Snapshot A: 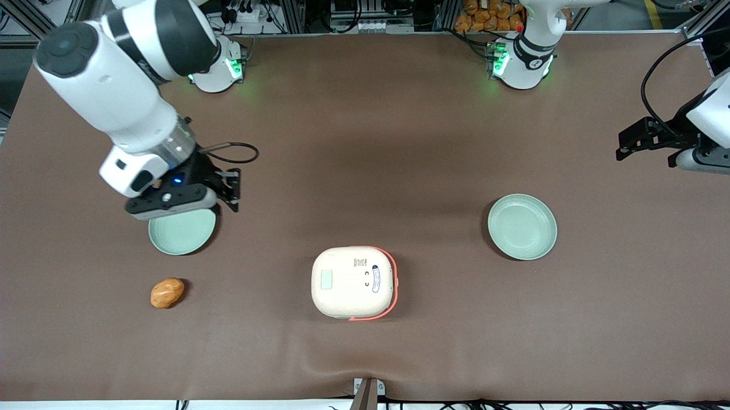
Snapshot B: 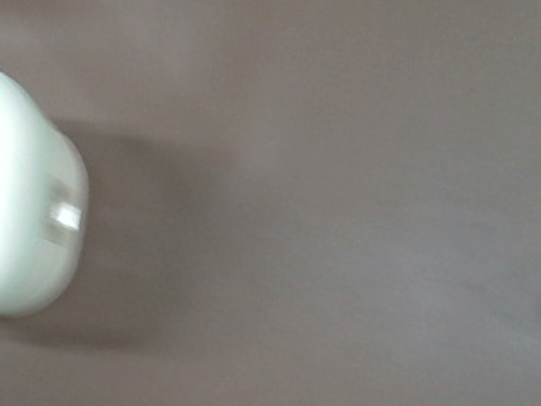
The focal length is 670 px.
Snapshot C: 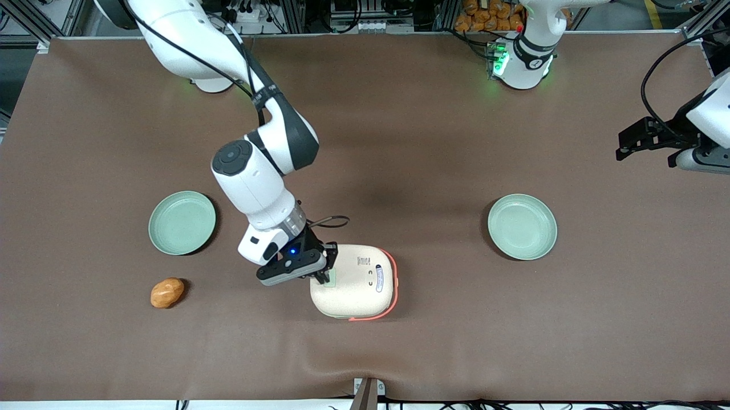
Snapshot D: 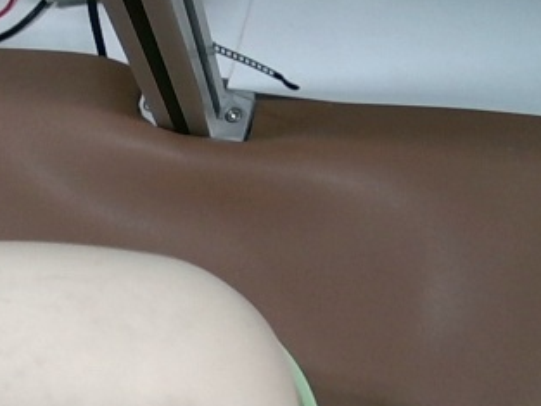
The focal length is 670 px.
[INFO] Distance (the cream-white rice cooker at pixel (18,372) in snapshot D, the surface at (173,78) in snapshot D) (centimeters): 25
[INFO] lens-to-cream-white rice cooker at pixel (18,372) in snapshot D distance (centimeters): 17
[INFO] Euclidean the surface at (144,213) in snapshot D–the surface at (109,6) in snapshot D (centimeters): 15
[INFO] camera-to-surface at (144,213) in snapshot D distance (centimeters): 45
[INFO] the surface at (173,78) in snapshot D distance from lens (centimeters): 40
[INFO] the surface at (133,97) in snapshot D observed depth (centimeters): 48
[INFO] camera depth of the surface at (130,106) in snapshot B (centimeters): 56
